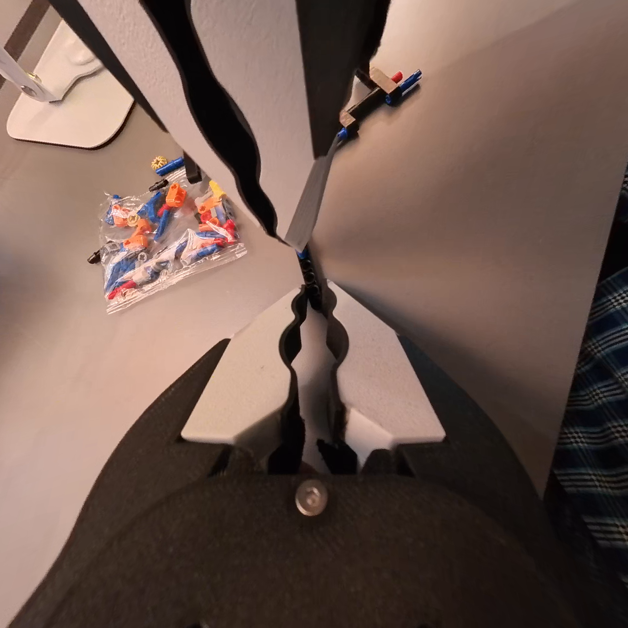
Is it the case that the spot at (61, 368) lies farther from the camera than the spot at (161, 439)? (yes/no)

yes

Estimate the distance between the camera and the spot at (163, 311). I need it in millimeters.

The z-distance from the camera to the spot at (163, 311) is 178 millimetres.

Which is further into the scene, the spot at (566, 334) or the spot at (485, 417)?

Between the spot at (566, 334) and the spot at (485, 417), the more distant from the lens is the spot at (566, 334).

